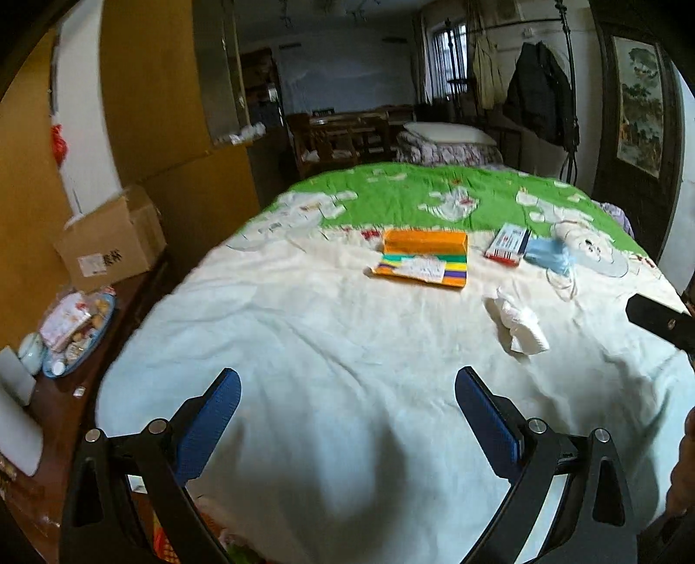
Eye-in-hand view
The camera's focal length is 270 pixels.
Q1. Depth of the light blue face mask located at [547, 256] from the viewer? Roughly is fine.
A1. Around 0.27 m

Q2. Can you tell how far the surface at [325, 283] is from the camera? Roughly is fine.
A2. Around 0.31 m

Q3. camera to the surface at [572, 247] distance pls
Roughly is fine.
A3. Around 0.32 m

